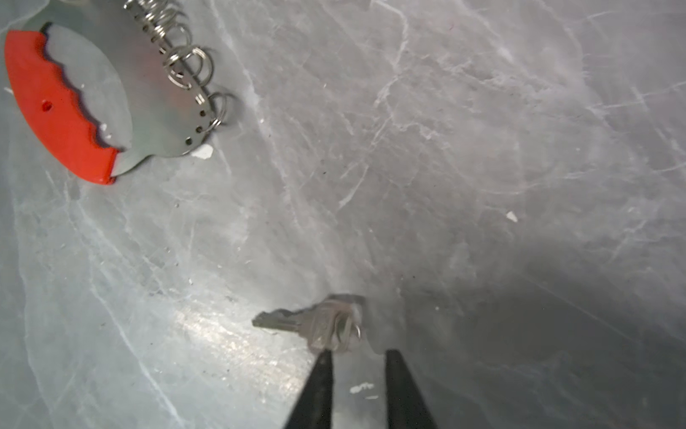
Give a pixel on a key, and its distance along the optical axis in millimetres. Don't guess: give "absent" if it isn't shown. <318, 324>, 147 millimeters
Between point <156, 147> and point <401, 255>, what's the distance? About 152 millimeters.
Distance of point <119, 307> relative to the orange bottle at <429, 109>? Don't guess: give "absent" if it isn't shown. absent
